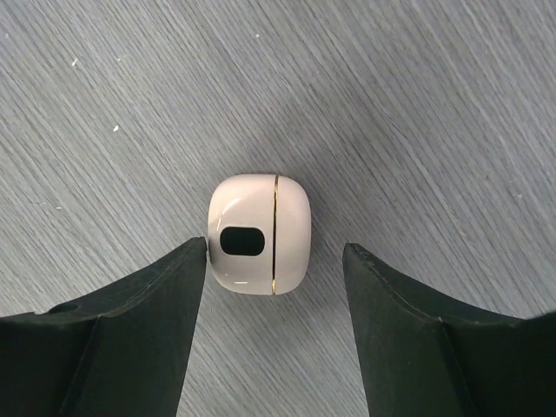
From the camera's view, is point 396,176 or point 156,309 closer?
point 156,309

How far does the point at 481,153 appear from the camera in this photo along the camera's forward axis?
0.154 metres

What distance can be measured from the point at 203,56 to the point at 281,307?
0.406ft

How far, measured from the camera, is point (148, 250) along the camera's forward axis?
168 millimetres

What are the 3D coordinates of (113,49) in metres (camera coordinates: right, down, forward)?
(-0.075, -0.072, 0.153)

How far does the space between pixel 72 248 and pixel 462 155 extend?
0.634 feet

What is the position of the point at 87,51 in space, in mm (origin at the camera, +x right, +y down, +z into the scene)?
(-88, -71, 154)

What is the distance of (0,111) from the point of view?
160 mm

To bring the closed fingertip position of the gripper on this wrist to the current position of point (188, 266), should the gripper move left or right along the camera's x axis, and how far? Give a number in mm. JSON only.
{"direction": "left", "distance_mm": 30}

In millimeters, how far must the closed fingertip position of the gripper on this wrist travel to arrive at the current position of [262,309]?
39

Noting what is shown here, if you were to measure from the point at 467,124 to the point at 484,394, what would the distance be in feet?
0.430

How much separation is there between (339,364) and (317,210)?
8.1 cm

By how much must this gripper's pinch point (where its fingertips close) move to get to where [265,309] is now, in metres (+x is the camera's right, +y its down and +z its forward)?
(-0.004, 0.033, 0.021)

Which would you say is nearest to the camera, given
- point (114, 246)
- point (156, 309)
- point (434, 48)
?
point (156, 309)

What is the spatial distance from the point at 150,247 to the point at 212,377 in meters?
0.076

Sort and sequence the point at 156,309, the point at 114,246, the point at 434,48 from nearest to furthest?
the point at 156,309, the point at 434,48, the point at 114,246

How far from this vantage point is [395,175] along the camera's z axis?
15.7cm

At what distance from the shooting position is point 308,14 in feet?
0.484

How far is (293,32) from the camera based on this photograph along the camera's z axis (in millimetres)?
149

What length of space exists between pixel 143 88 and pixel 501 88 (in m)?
0.161

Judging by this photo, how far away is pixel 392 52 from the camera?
148mm

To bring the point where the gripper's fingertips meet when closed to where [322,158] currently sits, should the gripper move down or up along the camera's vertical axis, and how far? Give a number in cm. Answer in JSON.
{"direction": "up", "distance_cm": 4.1}

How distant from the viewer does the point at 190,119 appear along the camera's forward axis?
0.157 m

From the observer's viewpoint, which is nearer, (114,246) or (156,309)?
(156,309)

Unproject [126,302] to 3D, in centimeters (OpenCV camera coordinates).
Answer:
(-3.5, 2.2, 7.8)

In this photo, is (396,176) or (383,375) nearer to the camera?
(383,375)

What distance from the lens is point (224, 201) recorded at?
0.140 metres
